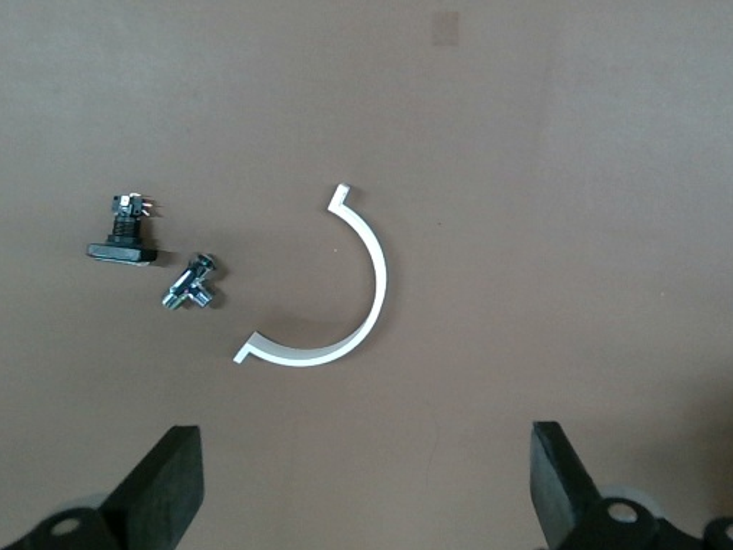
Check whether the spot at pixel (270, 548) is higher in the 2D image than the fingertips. No.
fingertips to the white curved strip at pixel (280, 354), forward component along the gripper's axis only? The approach-axis offset between the TCP and the white curved strip at pixel (280, 354) is 34.9 centimetres.
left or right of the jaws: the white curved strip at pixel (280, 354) To grasp the white curved strip at pixel (280, 354), the jaws have to slide left.
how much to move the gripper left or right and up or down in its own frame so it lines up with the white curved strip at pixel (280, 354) To line the gripper up with the white curved strip at pixel (280, 354) in its own frame, it should move 10.7 centimetres to the left and 9.0 centimetres down.
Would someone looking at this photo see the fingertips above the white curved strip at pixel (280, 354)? No.
